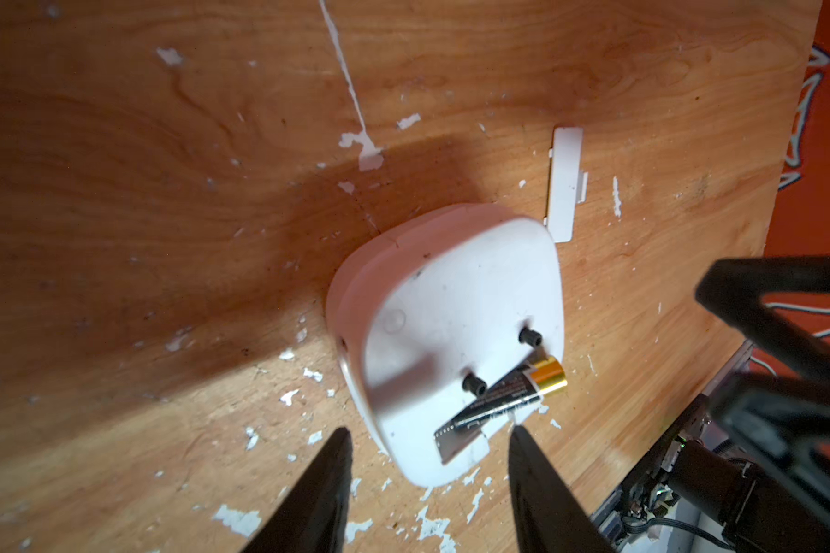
In the tool frame, what's the up-or-down component of the offset to the alarm located at (443,335) from the tool axis?

Target offset 27 millimetres up.

How far past the fingertips, in the pointing direction, is the alarm located at (443,335)?

I'd say 14 millimetres.

Compute the lateral displacement of the alarm located at (443,335) from the center of the fingertips.

Something like 4 millimetres to the right.

